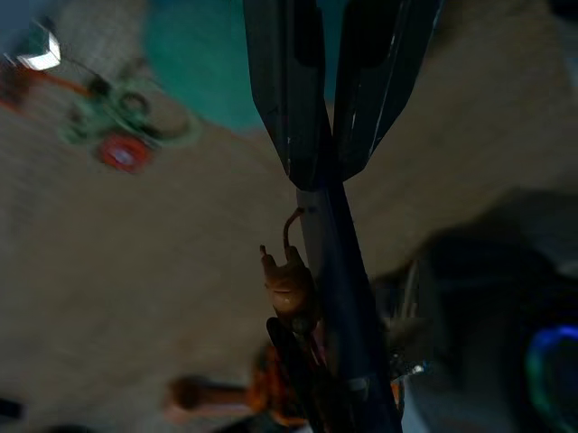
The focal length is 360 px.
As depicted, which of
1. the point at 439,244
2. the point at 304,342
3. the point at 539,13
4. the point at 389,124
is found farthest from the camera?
the point at 439,244

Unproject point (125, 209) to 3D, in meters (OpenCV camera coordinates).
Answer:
(-0.109, -0.009, 0.235)

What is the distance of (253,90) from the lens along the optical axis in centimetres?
7.5

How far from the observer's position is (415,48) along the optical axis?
6.5cm

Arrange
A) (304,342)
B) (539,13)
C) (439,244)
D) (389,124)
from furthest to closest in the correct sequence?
(439,244)
(539,13)
(304,342)
(389,124)

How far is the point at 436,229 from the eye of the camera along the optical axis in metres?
0.304

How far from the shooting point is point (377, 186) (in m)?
0.253

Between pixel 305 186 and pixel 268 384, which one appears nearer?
pixel 305 186

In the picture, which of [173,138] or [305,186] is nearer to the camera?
[305,186]

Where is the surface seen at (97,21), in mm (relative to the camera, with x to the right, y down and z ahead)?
(-81, -85, 148)

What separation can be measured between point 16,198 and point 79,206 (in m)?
0.035

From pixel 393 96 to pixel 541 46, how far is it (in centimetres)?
17.8

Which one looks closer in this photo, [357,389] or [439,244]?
[357,389]

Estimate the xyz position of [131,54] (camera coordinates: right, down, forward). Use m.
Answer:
(-0.071, -0.076, 0.159)

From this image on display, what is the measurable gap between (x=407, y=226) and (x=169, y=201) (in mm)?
186

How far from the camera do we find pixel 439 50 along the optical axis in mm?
185

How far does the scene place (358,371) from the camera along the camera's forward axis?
0.085 metres

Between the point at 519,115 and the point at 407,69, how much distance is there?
0.670ft

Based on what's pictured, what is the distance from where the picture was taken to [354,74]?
2.72 inches

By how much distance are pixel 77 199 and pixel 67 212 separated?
15mm

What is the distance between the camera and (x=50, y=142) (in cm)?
19.2

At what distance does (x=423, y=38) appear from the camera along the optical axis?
0.208 ft

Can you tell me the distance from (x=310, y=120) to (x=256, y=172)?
0.153 meters
